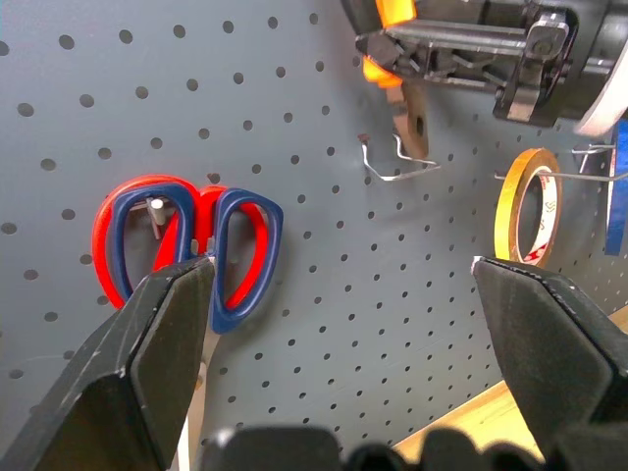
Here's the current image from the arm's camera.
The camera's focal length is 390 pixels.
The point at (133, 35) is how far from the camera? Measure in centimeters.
Somewhere near 18.2 cm.
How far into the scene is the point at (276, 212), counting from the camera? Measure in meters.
Somewhere near 0.223 m.
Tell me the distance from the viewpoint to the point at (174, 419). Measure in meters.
That's 0.075 m.
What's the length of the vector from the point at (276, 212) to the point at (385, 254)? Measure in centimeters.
Looks like 9.7 cm.
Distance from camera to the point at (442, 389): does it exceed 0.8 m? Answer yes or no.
no
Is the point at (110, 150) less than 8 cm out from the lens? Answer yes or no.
no
